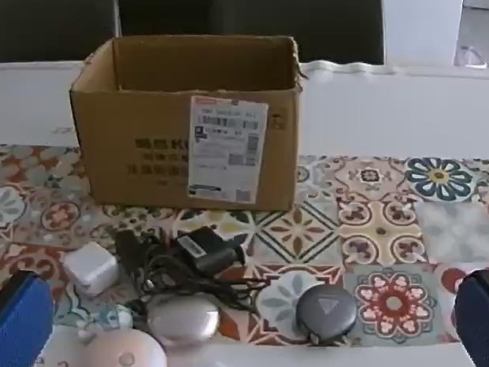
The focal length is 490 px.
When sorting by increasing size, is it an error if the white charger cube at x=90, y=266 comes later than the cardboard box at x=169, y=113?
yes
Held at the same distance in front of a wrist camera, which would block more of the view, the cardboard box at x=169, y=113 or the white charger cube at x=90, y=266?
the cardboard box
